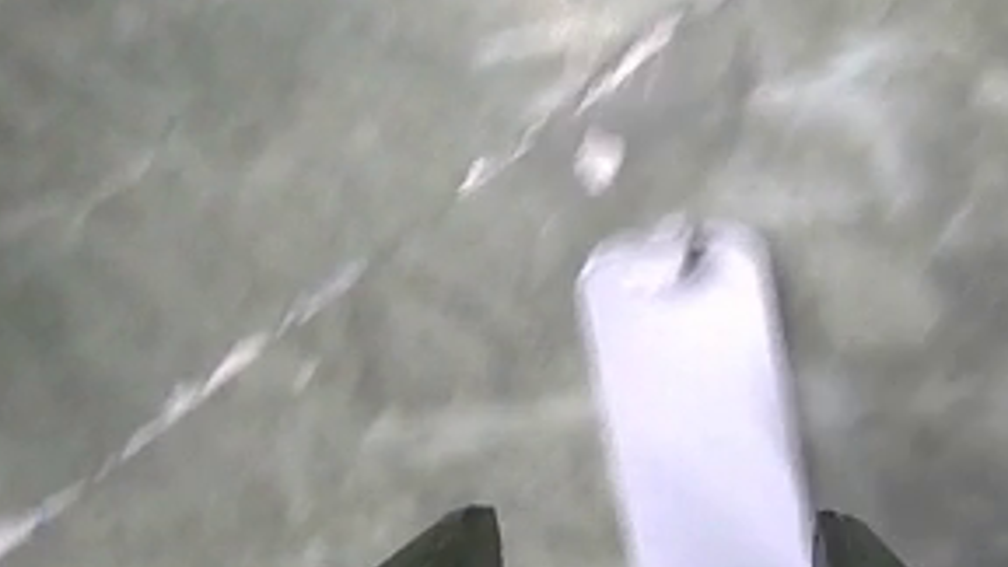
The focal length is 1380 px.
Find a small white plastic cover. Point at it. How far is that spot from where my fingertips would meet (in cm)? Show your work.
Where the fingertips would meet: pixel (648, 545), depth: about 14.9 cm
Small white plastic cover: pixel (677, 302), depth: about 19.8 cm
Forward = object depth - fingertip depth = 19.8 - 14.9 = 4.9 cm
Right of the fingertips: about 0.2 cm
Down from the fingertips: about -2.9 cm
Straight-line distance = sqrt(forward^2 + right^2 + down^2) = sqrt(4.9^2 + 0.2^2 + (-2.9)^2) = 5.7 cm
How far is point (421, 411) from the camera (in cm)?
21.5
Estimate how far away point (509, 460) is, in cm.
21.3
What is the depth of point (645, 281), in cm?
19.8
